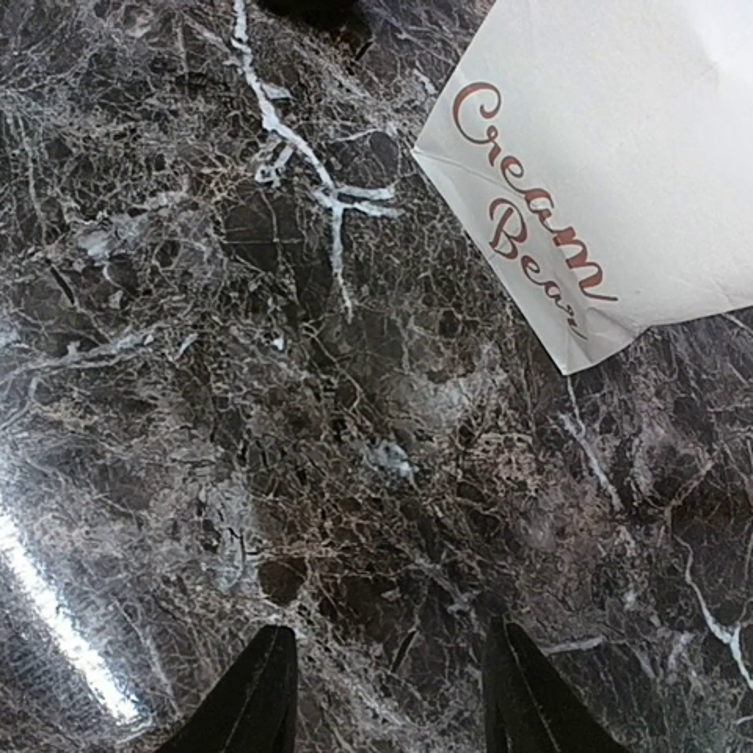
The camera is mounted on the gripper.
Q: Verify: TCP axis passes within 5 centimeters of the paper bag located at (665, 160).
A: no
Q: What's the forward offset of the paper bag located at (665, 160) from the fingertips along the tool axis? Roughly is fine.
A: 0.06 meters
